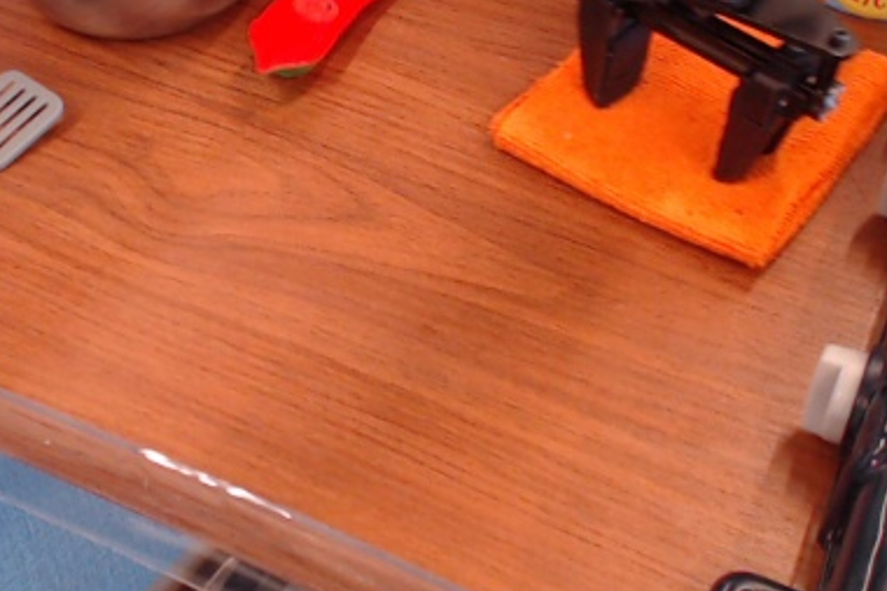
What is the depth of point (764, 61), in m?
0.453
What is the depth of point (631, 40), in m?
0.507
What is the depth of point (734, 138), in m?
0.468
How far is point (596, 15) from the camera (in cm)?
48.3
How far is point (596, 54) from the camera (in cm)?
49.5
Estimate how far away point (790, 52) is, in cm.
44.6
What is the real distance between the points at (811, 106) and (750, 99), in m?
0.019
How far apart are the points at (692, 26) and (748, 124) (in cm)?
3.7
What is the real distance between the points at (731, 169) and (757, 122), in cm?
2.7
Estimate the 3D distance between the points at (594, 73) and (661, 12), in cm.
3.8
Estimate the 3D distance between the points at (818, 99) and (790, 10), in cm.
2.9
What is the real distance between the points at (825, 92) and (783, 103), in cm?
1.3
